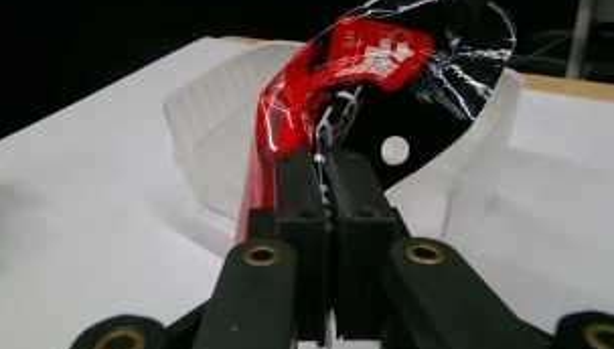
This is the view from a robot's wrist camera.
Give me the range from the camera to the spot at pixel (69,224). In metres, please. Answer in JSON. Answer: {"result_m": 0.381}
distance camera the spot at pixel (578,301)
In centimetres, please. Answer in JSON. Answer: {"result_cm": 26.4}
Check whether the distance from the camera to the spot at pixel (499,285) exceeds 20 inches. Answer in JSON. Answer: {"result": false}
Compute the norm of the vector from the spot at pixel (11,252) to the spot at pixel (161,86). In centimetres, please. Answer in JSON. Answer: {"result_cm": 30.0}
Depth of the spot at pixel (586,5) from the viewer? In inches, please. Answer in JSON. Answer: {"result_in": 57.5}
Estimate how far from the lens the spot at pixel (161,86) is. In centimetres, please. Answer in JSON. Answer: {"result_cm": 59.1}
